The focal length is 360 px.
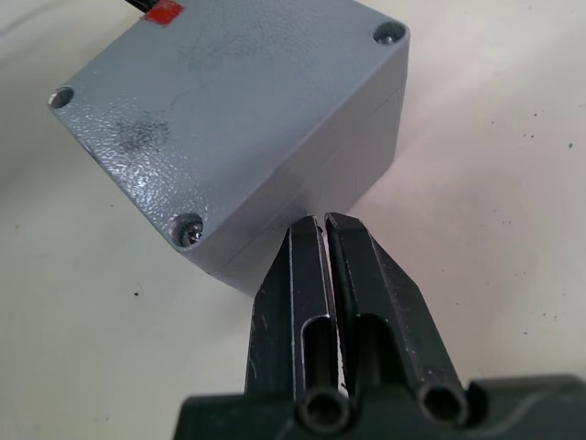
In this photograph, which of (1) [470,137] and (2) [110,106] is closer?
(2) [110,106]

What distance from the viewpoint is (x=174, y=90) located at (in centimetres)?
9.0

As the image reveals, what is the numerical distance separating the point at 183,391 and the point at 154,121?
0.271 feet

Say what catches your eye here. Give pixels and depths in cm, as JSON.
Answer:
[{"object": "screw", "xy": [187, 230], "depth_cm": 7.6}]

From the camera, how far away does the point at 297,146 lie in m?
0.08

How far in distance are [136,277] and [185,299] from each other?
0.02 meters

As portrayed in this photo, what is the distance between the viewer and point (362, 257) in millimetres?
80

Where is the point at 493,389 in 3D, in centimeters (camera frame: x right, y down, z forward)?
(2.9, 2.4, 5.0)

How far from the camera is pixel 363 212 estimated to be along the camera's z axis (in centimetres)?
12.6

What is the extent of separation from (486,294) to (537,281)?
0.02 metres

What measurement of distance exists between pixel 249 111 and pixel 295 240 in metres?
0.03

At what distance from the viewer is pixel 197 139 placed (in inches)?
3.26

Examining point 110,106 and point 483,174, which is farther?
point 483,174

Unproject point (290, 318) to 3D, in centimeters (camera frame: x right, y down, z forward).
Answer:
(0.0, 1.9, 6.7)

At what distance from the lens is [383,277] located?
7.3 centimetres

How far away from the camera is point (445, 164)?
0.419 ft

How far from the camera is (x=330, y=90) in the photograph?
0.08 metres
